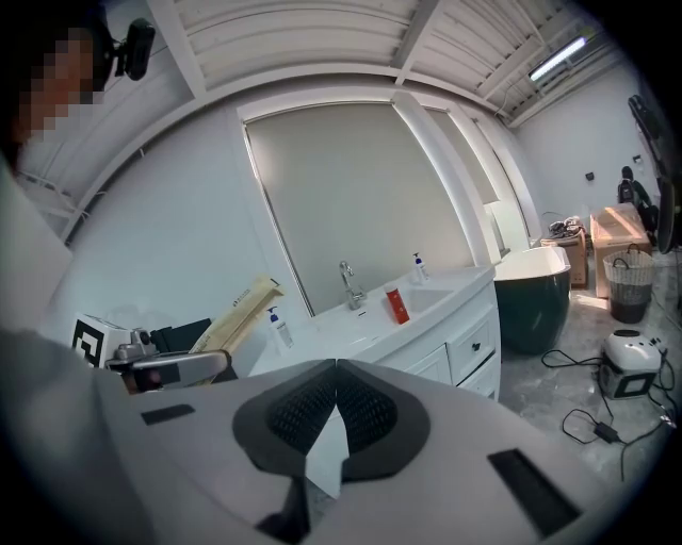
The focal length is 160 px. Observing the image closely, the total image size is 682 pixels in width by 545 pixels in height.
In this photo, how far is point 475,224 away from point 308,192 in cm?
138.6

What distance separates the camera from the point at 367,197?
106.7cm

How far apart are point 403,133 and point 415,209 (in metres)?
0.82

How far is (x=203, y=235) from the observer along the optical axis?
73.1 cm

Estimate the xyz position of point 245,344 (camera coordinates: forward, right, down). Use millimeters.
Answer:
(737, -502, 364)

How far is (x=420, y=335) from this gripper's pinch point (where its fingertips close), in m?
0.41

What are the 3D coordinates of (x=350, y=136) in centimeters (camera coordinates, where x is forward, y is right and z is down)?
(107.1, 7.2, -112.8)

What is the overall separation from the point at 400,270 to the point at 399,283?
0.18 meters

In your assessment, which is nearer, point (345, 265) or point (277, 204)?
point (345, 265)

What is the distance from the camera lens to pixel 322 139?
1.03 metres

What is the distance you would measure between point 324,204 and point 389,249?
53.4 centimetres

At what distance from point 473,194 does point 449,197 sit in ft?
0.73

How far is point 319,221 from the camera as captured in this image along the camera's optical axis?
3.277 ft

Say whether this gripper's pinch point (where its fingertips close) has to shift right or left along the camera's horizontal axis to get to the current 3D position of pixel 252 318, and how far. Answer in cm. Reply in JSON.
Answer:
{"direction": "left", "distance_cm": 9.7}

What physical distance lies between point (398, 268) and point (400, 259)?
0.234ft

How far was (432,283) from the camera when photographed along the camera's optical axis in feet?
2.37

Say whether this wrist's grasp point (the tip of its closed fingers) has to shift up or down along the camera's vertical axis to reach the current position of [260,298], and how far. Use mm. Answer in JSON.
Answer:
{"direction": "up", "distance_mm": 25}

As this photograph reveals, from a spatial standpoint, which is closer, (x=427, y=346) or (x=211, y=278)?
(x=427, y=346)

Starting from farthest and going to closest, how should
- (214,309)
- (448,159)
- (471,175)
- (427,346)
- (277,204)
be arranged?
(471,175) > (448,159) > (277,204) > (214,309) > (427,346)

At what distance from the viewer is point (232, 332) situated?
0.16 metres

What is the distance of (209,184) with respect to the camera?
740 mm

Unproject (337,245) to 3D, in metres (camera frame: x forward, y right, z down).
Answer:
(1.014, -0.025, -0.191)

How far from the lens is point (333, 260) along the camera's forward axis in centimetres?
100.6

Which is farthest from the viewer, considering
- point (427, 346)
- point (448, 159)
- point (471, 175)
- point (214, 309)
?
point (471, 175)

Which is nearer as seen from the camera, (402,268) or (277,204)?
(277,204)

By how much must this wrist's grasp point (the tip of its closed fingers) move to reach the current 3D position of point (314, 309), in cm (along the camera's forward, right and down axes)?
(86.6, -15.5, 15.7)

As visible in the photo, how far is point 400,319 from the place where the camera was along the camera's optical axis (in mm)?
718
